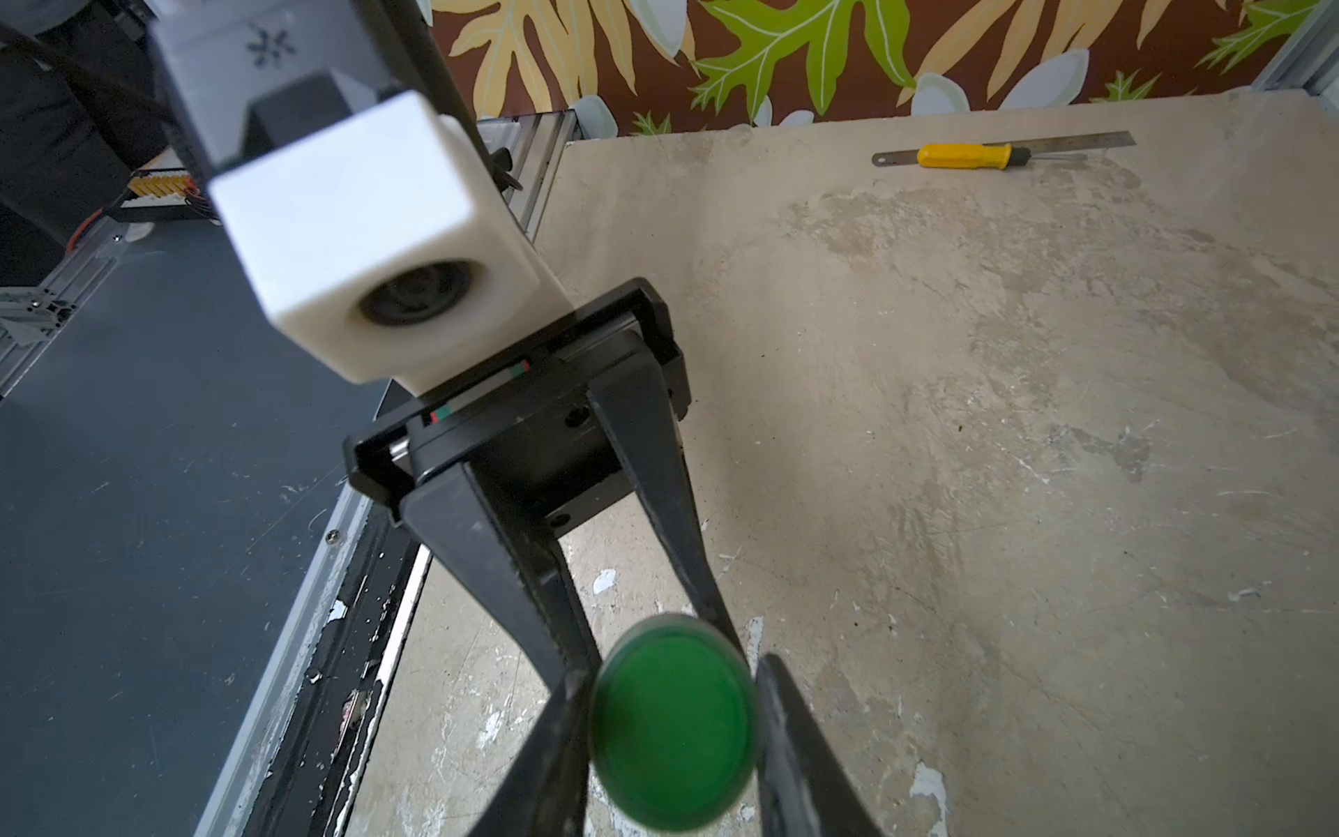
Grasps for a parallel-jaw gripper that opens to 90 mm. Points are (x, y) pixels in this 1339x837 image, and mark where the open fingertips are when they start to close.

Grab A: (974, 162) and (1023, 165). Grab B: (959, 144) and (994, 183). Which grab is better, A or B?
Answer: B

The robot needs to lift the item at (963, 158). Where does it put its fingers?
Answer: [[962, 141], [965, 185]]

